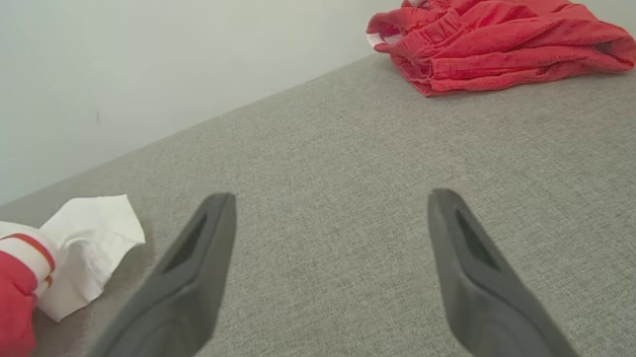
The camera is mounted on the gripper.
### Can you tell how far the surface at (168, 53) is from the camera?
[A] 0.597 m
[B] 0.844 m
A

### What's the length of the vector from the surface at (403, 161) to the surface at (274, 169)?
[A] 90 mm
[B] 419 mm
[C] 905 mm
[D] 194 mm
A

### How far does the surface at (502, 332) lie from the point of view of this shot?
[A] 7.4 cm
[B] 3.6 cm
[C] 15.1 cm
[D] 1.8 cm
A

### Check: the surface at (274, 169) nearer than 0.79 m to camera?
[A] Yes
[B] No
A

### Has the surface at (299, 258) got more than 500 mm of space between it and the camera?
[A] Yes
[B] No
B

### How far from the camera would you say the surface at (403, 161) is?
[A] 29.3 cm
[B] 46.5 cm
A

